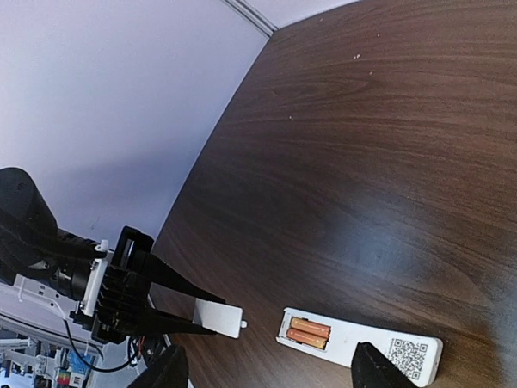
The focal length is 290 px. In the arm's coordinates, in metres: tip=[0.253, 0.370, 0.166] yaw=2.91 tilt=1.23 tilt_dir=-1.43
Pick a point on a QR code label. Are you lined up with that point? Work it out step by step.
QR code label: pixel (408, 354)
Spot straight below the gripper: (406, 364)
Gap right in the image ≈ 0.003 m
Gap up in the image ≈ 0.007 m
Image right, in the arm's axes = (cos(yaw), sin(yaw)) = (cos(2.91), sin(2.91)) = (-0.973, 0.230)
Image up, in the arm's axes = (-sin(yaw), cos(yaw)) = (-0.230, -0.973)
Move = gap right × image right + gap up × image up = 0.003 × (-0.973, 0.230) + 0.007 × (-0.230, -0.973) = (-0.005, -0.006) m
New position = tip + move = (0.253, 0.370) + (-0.005, -0.006) = (0.248, 0.364) m
Length of the move = √((-0.005)² + (-0.006)²) = 0.008 m
Lined up (within 0.02 m)? 0.008 < 0.02, so yes
